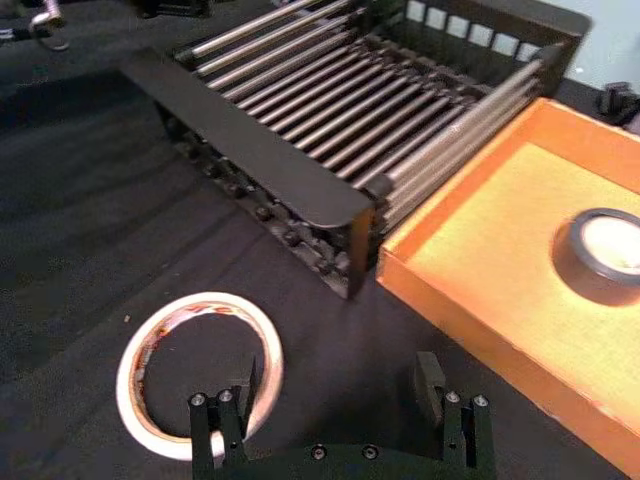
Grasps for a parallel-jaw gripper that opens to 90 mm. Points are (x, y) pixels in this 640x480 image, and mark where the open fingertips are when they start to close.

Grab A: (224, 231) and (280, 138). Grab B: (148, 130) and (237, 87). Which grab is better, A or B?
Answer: A

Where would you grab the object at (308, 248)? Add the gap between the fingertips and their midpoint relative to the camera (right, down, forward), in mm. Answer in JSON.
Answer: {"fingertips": [[176, 191], [274, 127]], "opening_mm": 80, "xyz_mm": [-60, -57, 253]}

